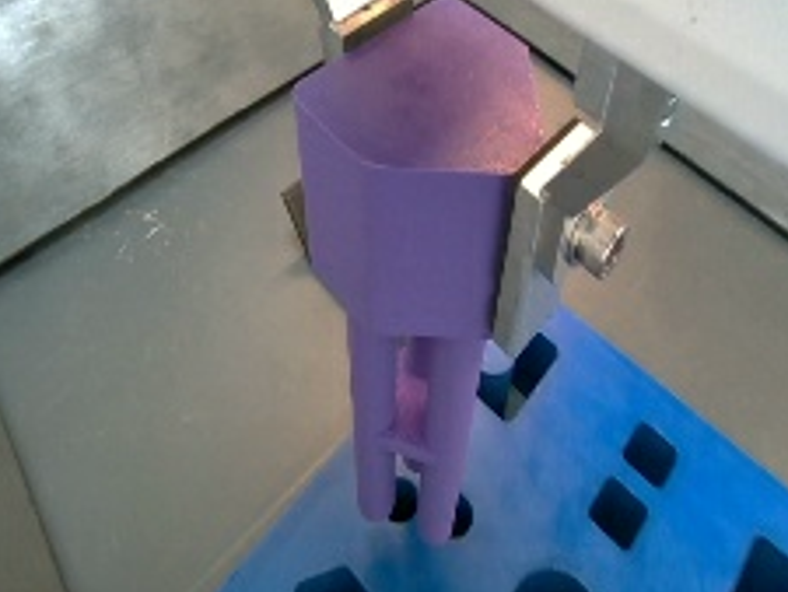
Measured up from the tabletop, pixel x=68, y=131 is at 40 mm.
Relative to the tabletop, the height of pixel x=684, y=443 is 50 mm.
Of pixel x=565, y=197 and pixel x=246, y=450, pixel x=565, y=197 is higher.
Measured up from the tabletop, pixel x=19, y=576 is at 21 mm.
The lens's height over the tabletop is 293 mm.
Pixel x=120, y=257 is 0 mm above the tabletop.
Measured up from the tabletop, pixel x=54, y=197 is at 19 mm.
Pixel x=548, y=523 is 49 mm above the tabletop.
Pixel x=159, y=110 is 29 mm above the tabletop.
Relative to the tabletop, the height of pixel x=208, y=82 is 29 mm.
